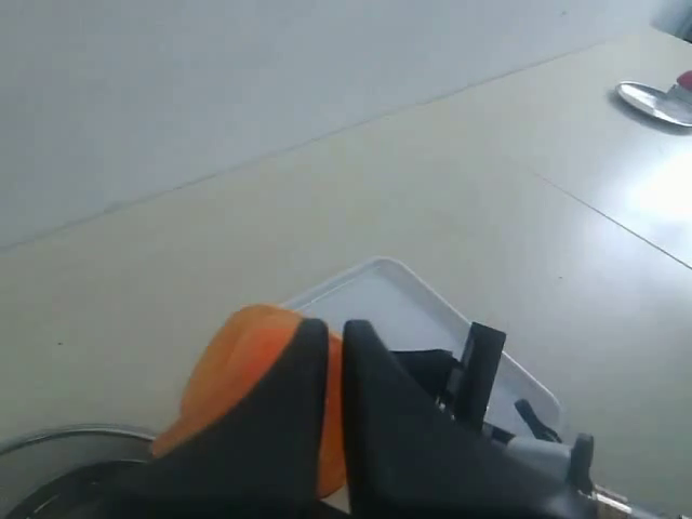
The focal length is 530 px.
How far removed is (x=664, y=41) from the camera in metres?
1.567

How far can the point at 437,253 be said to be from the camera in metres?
0.662

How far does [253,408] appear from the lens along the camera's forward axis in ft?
0.259

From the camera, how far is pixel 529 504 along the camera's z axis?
0.048 metres

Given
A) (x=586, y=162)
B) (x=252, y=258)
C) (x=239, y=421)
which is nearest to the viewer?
(x=239, y=421)

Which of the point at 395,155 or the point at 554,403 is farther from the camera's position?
the point at 395,155

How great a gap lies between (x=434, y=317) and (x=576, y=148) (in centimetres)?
54.3

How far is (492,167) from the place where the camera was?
0.846m

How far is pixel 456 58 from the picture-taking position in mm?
942

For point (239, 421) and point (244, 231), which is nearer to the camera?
point (239, 421)

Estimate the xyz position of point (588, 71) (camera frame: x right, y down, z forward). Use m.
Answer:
(0.568, -0.380, 1.250)

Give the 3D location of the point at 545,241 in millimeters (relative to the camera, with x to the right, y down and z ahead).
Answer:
(272, 9, 724)

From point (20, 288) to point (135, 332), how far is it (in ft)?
0.382

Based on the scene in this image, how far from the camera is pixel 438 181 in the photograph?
787 millimetres

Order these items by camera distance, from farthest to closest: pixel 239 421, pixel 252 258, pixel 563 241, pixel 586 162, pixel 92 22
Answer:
pixel 586 162
pixel 563 241
pixel 252 258
pixel 92 22
pixel 239 421

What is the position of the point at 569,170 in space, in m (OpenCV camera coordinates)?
(0.371, -0.107, 0.885)

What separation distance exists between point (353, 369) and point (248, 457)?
3.1cm

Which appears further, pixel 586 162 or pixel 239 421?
pixel 586 162

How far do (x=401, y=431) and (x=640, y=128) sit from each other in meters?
1.181

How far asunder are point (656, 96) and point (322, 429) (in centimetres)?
135.7

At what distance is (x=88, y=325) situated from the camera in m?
0.485

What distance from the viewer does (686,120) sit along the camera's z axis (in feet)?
3.716
